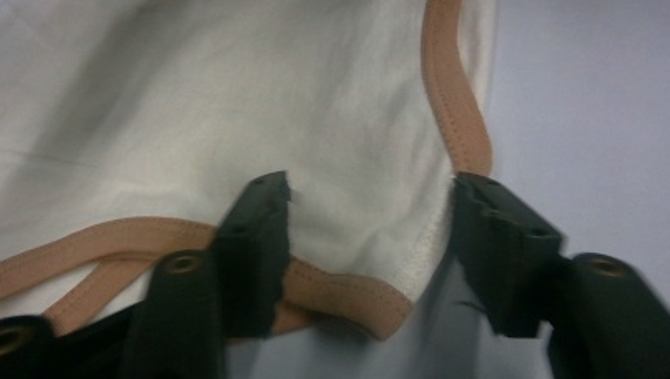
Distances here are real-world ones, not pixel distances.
Q: Let me check the distance from pixel x=155, y=208 to pixel x=30, y=117. No need to be exact.
A: about 8 cm
Q: what's the real distance pixel x=441, y=195 to pixel x=331, y=85
No need to be exact.
A: about 6 cm
Q: Let me know whether pixel x=604, y=315 is farther from the camera than 7.5 cm.
A: no
Q: Can you tell how far pixel x=30, y=117 is from the camera? No need to be exact.
A: about 15 cm
